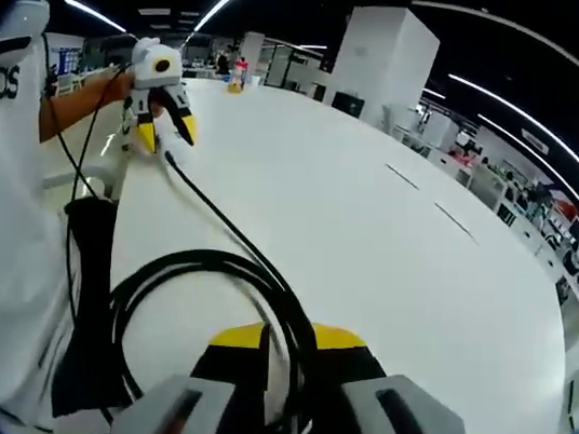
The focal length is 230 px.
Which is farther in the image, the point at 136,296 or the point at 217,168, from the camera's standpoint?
the point at 217,168

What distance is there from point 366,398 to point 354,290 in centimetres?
14.2

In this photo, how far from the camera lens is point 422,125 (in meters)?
2.290

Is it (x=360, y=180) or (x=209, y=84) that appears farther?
(x=209, y=84)

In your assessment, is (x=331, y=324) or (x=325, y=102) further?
(x=325, y=102)

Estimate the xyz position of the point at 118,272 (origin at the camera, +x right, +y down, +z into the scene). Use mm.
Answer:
(-128, 40, 131)

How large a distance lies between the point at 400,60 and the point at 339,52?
105.9 centimetres

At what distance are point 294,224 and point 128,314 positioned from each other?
0.179 m

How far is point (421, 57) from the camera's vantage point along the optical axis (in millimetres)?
2446

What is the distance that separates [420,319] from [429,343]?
28 millimetres

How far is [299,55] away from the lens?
5.617 meters

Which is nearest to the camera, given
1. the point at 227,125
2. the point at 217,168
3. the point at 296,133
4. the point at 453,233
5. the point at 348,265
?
the point at 348,265

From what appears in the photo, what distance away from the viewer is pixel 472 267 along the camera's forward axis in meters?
0.282

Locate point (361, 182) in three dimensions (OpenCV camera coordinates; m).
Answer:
(0.130, -0.062, 0.397)

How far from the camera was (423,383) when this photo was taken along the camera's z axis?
0.389ft

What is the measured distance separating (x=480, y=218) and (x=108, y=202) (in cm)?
97.1

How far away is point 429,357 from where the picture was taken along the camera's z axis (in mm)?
140

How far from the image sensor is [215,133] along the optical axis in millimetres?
416

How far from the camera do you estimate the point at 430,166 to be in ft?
2.861

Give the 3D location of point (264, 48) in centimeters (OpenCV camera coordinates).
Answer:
(-76.1, -525.0, 559.5)

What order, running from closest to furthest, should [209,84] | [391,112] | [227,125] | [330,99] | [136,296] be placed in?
[136,296] → [227,125] → [209,84] → [391,112] → [330,99]

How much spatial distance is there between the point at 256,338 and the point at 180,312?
2.68 inches

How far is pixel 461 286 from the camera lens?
0.758 feet
